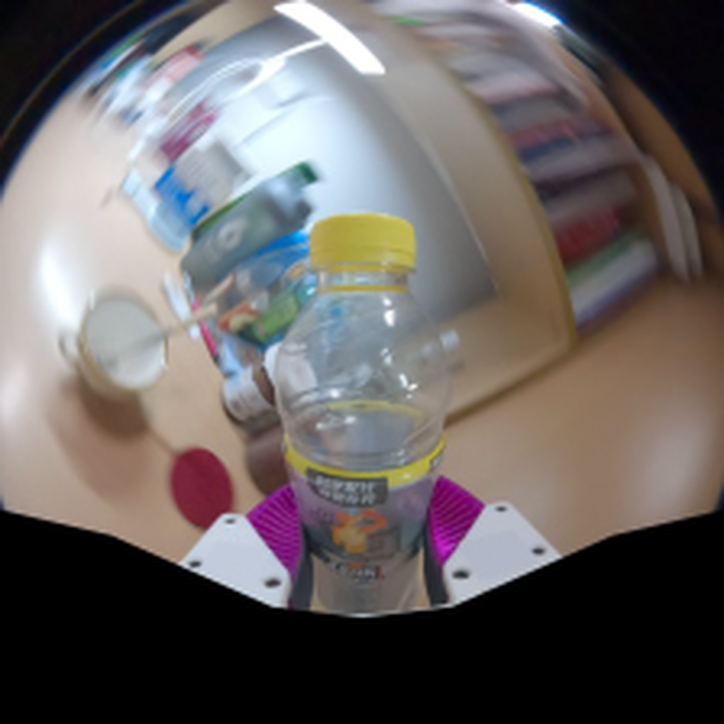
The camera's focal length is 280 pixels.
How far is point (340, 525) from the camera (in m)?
0.084
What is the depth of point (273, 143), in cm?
49.0
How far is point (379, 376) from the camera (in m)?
0.077
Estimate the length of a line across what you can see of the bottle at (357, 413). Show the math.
Physical span: about 5.1 cm
Endpoints: (282, 413), (444, 413)
Span in the image = 444 - 282 = 162 px
